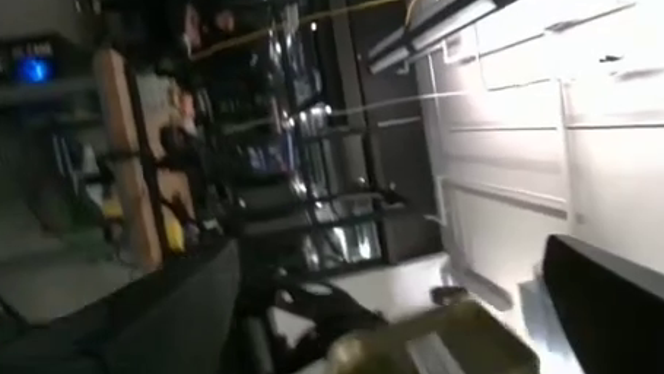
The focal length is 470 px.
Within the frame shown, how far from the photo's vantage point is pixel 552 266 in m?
0.102

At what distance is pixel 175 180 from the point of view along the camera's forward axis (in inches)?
84.04

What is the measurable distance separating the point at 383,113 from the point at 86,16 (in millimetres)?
2819

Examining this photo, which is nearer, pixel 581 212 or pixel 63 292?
pixel 63 292

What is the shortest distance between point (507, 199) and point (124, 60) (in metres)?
3.212

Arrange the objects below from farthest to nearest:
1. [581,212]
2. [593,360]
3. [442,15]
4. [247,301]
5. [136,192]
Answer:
[581,212] > [442,15] > [136,192] > [247,301] > [593,360]

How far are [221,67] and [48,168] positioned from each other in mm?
2175

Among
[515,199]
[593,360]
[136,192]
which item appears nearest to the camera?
[593,360]

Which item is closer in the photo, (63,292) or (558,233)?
(63,292)

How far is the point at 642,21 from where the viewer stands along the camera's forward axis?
7.216ft

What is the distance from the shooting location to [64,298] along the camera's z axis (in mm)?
2699

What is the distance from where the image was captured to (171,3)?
3.892 meters

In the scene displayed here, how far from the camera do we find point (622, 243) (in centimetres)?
271.9

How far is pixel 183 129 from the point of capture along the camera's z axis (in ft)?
5.463

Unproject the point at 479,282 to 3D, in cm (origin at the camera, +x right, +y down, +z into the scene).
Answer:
(148.6, 95.9, 469.6)

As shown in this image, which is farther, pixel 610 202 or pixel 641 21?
pixel 610 202

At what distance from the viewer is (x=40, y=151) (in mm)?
2408

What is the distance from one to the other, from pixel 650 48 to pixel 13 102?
271.9 centimetres

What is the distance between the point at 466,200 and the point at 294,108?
196.7 cm

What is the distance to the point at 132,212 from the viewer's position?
166.1 cm

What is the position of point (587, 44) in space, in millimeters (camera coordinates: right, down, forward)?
(1484, -826, 2635)

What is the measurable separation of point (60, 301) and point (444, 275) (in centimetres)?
379.6

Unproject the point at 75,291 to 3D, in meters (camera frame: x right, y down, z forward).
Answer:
(-1.499, 0.610, 2.845)
